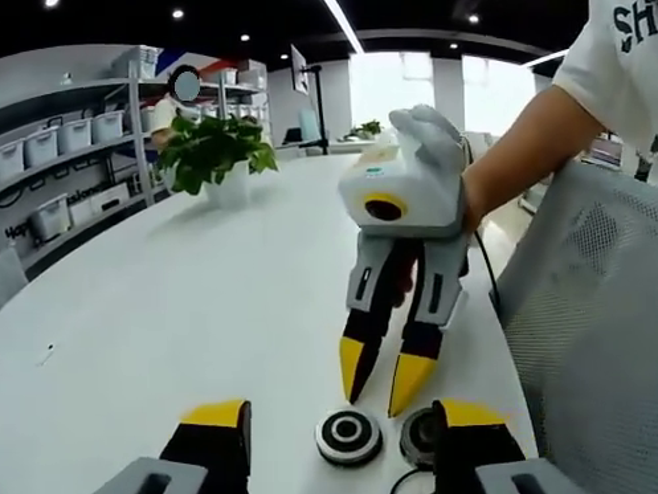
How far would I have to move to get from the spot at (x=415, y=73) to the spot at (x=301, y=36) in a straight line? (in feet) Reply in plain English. The spot at (x=415, y=73) and the spot at (x=301, y=36) are 8 feet apart.
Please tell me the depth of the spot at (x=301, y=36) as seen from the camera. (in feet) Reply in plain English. The camera is separated from the spot at (x=301, y=36) by 13 feet.
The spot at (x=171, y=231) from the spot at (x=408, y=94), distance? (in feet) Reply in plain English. The distance of the spot at (x=171, y=231) from the spot at (x=408, y=94) is about 18 feet.
